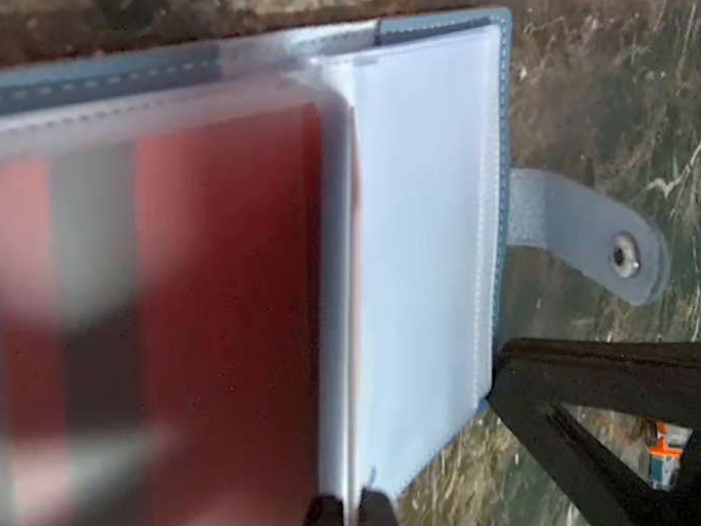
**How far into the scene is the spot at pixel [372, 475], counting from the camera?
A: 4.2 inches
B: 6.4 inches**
B

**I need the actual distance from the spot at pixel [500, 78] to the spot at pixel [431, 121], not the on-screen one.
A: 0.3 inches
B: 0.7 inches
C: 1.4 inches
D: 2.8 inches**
C

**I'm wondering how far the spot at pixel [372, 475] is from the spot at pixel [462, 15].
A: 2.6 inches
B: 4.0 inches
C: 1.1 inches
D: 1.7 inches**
B

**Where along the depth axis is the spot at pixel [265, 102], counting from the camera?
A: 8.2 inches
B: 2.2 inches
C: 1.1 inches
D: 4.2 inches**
D

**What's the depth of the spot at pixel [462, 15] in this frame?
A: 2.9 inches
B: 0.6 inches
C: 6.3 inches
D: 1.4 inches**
C

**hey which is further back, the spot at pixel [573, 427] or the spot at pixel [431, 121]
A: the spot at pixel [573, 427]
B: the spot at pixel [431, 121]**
A

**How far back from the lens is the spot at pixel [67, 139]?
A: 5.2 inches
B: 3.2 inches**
B

